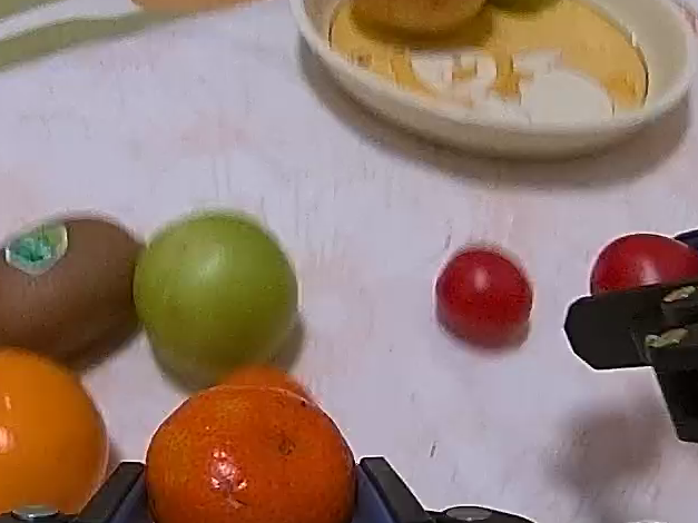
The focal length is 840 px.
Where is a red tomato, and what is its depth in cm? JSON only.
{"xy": [482, 290], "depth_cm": 27.2}
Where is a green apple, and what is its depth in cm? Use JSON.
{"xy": [216, 296], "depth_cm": 25.1}
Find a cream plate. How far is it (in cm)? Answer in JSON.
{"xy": [550, 80], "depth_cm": 37.5}
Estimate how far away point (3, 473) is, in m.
0.21
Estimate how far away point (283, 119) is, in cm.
36.6
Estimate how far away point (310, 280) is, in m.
0.31
